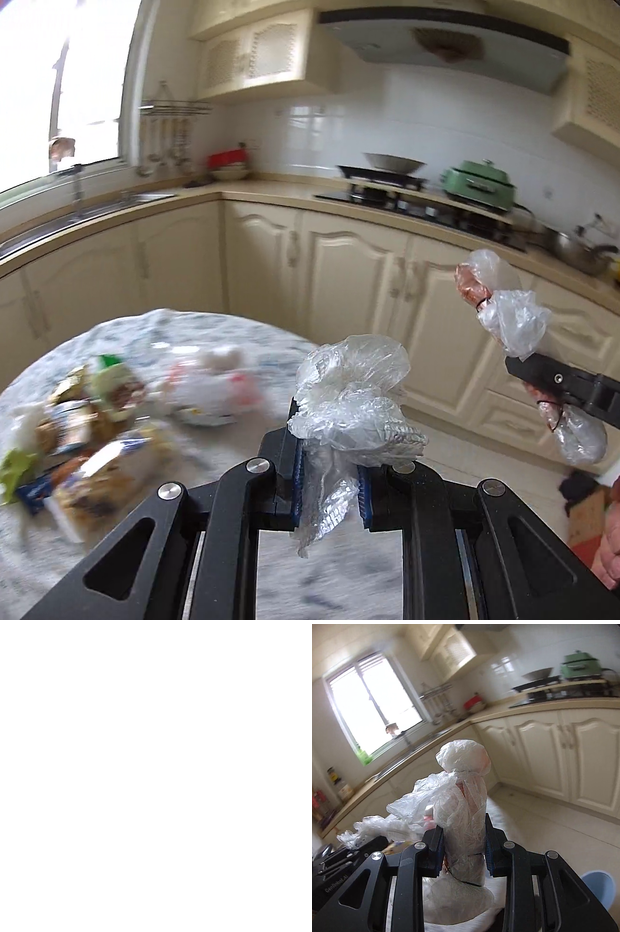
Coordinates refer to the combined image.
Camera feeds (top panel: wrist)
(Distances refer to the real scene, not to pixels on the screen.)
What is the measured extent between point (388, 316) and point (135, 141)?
1.491 metres

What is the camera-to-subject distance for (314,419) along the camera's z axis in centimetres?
8.8

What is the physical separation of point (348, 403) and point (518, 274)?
35.87 inches

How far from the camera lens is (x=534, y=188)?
974mm

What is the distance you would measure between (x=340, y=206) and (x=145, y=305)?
78.9 centimetres

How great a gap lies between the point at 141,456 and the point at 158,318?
0.991 feet

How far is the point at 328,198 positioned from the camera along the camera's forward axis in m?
1.061

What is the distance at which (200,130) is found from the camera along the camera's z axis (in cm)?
146.0

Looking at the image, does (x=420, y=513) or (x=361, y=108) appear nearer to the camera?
(x=420, y=513)

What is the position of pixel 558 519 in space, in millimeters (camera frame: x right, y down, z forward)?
(968, 796, 652)

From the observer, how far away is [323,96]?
1.304 m

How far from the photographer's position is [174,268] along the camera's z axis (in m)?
1.096

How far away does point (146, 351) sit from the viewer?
14.76 inches

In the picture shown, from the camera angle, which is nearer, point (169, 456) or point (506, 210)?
point (169, 456)

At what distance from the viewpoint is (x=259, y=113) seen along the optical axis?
150.4 centimetres

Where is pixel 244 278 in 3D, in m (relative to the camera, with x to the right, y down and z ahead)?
(-0.292, -0.143, 1.328)

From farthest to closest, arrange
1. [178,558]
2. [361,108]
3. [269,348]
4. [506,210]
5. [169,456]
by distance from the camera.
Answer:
1. [361,108]
2. [506,210]
3. [269,348]
4. [169,456]
5. [178,558]
